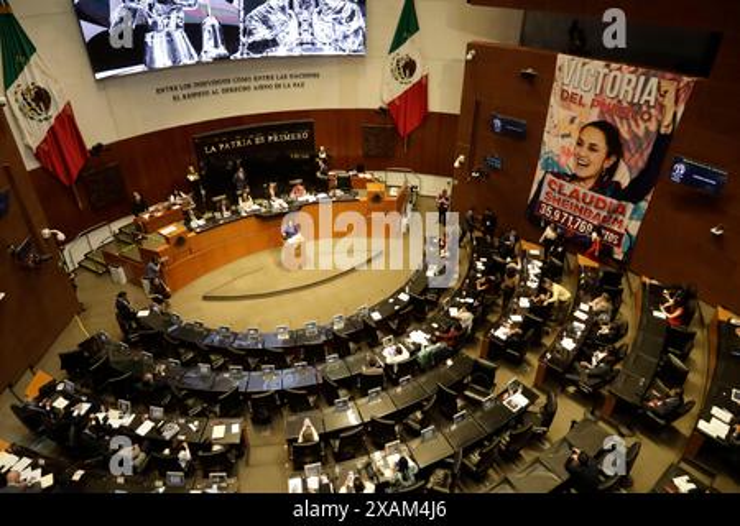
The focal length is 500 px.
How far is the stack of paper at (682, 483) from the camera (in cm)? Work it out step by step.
Opposite edges: (677, 492), (695, 484)
Real size ~ 29.5 cm
Size in pixels = sqrt((695 - 677)**2 + (492 - 484)**2) = 20 px
Distance from the camera = focal length * real size / size in pixels = 500 * 29.5 / 20 = 737.5 cm
